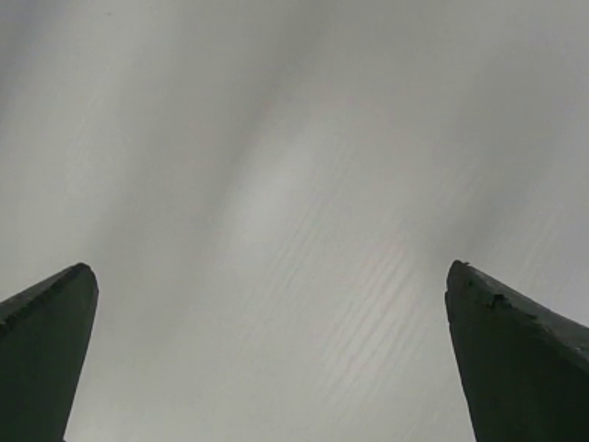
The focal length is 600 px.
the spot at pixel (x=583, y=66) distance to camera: 293mm.
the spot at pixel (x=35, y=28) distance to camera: 428mm.
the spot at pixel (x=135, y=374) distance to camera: 401mm.
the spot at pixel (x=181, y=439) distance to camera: 389mm.
